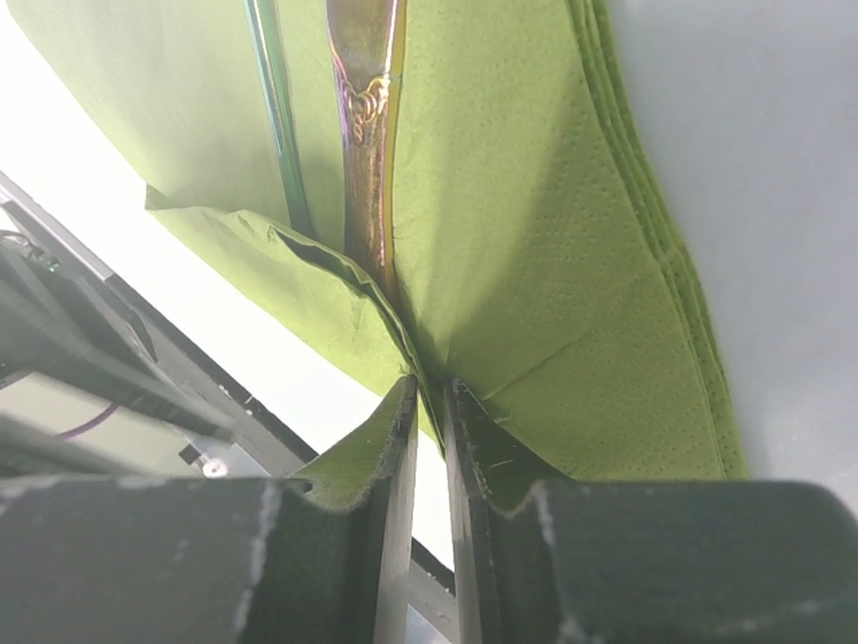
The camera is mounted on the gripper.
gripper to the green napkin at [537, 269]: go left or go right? right
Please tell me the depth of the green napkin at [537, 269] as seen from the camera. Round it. about 10 centimeters
